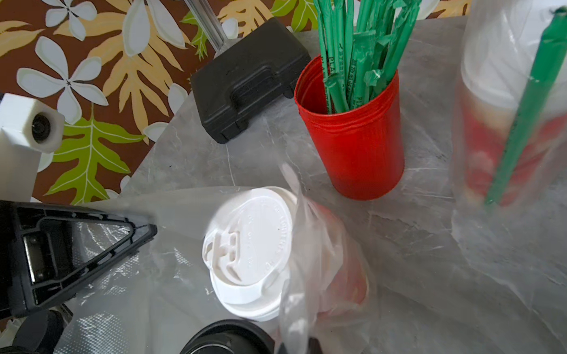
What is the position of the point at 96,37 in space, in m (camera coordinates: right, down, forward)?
(-0.393, -0.270, 0.608)

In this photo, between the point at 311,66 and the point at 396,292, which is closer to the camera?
the point at 396,292

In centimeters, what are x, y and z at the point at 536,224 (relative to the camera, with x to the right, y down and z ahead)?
(26.9, 4.8, 27.9)

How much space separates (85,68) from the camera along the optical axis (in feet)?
1.965

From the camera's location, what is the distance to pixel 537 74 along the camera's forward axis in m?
0.153

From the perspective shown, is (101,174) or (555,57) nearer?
(555,57)

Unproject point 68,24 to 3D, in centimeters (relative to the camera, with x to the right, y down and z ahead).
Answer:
(-41.8, -27.4, 56.7)

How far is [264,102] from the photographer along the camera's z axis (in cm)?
53.1

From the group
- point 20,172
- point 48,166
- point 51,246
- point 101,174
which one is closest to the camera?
point 51,246

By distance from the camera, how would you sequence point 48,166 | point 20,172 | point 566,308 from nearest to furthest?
point 20,172, point 566,308, point 48,166

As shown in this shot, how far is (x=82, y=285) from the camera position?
0.182 meters

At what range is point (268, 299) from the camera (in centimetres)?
15.8

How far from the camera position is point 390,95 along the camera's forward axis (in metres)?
0.264

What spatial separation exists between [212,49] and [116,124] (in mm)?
353

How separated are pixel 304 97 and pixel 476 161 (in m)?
0.188

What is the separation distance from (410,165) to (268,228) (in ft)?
0.907

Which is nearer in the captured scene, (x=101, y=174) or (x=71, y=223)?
(x=71, y=223)

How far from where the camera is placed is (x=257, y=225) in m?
0.178

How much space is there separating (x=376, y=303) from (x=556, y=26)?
10.36 inches

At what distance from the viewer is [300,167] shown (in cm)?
45.2

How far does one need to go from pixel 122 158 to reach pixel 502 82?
2.417 feet

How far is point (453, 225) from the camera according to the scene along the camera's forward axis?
0.311 metres

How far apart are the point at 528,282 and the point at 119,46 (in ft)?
2.664
